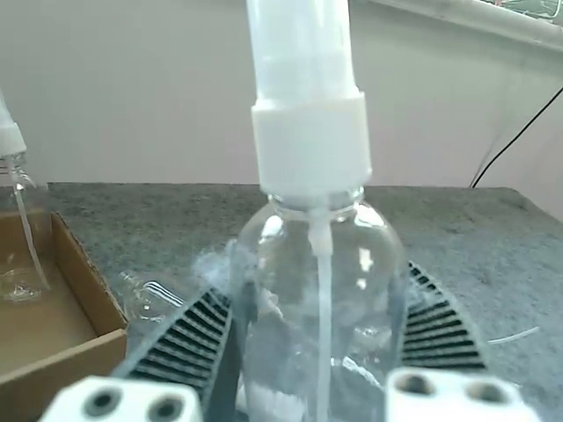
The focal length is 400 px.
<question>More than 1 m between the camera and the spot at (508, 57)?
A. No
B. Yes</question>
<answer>A.</answer>
